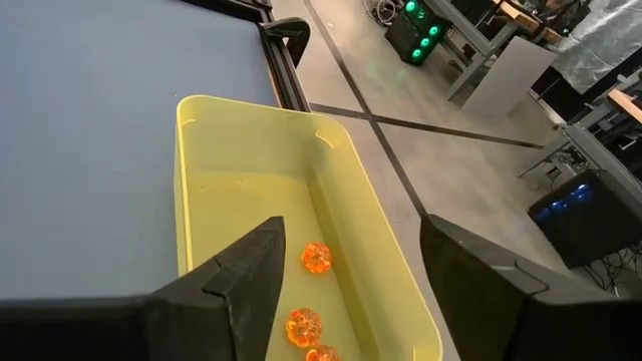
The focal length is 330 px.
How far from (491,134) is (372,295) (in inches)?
123.27

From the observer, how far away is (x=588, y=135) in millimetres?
2328

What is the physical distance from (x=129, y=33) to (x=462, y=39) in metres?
3.523

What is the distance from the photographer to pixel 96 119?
24.5cm

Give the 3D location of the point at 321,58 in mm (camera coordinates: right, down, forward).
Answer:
(14, -886, 2407)

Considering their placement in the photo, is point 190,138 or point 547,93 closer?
point 190,138

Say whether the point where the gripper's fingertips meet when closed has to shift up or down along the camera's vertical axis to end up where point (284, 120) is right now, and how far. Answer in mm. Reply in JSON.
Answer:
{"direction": "up", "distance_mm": 63}

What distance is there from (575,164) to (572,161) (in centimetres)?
3.8

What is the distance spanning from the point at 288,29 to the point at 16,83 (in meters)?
0.283

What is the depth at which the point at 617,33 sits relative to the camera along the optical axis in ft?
11.064

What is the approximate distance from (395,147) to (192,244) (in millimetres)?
1941

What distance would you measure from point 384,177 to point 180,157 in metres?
1.683

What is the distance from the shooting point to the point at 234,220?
24.4 cm

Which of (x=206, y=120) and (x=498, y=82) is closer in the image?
(x=206, y=120)

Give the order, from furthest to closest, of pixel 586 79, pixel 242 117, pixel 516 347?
1. pixel 586 79
2. pixel 242 117
3. pixel 516 347

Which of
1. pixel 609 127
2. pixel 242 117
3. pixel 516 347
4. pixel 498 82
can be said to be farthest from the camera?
pixel 498 82

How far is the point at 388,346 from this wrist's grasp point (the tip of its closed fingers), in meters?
0.132

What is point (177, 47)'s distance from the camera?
342mm

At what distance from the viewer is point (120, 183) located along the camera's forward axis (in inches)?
8.76

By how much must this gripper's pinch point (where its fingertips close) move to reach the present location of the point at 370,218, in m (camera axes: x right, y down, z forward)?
(0.025, 0.009, 0.121)

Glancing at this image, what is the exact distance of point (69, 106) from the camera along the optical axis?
0.242m

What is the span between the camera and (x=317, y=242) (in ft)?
0.832

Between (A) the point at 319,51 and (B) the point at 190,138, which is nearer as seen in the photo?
(B) the point at 190,138

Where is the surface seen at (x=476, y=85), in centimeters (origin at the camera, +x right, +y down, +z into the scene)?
(148.7, -88.0, 307.3)

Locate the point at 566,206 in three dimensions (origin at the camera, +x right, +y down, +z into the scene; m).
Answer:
(1.590, 0.176, 2.087)

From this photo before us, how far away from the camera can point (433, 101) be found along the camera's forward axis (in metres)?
2.823

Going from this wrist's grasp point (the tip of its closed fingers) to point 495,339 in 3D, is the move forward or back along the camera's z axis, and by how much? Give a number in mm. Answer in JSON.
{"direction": "back", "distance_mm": 42}
